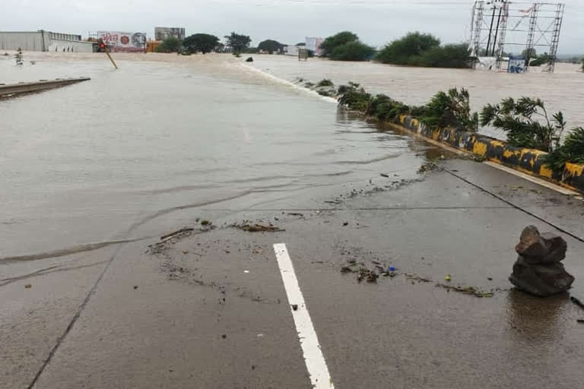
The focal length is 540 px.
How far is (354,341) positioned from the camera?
3270mm

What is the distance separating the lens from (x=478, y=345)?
3266mm

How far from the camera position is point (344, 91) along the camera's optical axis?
20.6 m

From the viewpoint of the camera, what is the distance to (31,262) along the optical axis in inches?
173

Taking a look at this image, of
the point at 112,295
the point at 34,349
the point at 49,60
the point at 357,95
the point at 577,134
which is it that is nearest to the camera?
the point at 34,349

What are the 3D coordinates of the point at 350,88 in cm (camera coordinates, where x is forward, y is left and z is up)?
(2048, -222, 406)

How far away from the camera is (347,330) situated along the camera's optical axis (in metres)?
3.40

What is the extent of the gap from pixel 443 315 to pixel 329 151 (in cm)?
606

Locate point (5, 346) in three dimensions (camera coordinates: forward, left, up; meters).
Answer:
(3.16, 1.69, -0.89)

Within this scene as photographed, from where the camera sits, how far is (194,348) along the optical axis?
3.14 meters

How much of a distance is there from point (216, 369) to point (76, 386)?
725 millimetres

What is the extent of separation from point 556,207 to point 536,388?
3760 mm

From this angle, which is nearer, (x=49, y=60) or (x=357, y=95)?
(x=357, y=95)

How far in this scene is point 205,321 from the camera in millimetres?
3449

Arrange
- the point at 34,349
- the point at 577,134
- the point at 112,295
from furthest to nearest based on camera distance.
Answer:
1. the point at 577,134
2. the point at 112,295
3. the point at 34,349

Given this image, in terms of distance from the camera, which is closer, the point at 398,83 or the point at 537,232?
the point at 537,232

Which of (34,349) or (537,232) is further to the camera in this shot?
(537,232)

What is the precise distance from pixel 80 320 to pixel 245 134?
7934 mm

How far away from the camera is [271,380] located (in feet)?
9.41

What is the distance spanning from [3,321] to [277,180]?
4.30 m

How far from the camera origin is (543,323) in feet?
11.6

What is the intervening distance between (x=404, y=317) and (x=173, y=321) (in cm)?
151

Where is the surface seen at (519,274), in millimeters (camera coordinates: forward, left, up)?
(3992, -1697, -598)
